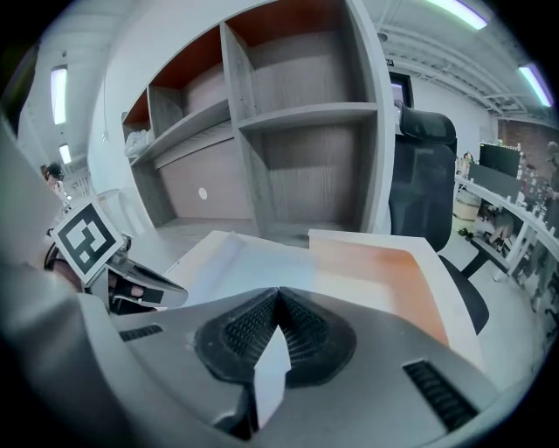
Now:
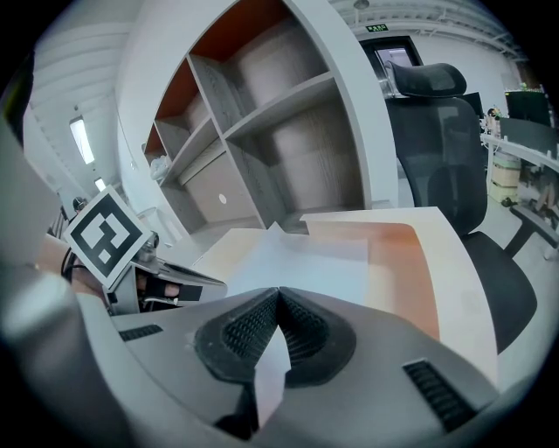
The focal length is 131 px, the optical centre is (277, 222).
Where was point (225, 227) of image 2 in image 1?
[203, 227]
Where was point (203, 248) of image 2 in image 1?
[175, 249]
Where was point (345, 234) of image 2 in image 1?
[347, 252]
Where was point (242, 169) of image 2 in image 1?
[247, 167]
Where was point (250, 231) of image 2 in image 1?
[242, 237]
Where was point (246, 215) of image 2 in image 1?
[229, 217]
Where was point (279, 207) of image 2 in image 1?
[270, 214]
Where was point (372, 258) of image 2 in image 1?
[372, 277]
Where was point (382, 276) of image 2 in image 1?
[383, 291]
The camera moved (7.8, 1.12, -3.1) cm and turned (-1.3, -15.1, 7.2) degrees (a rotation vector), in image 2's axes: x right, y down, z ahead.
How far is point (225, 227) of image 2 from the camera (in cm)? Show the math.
In image 1: (203, 227)
Lens distortion: too large to triangulate
Depth ≈ 56.3 cm
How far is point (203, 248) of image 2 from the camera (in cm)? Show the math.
In image 1: (175, 249)
Lens distortion: too large to triangulate
Depth ≈ 45.5 cm
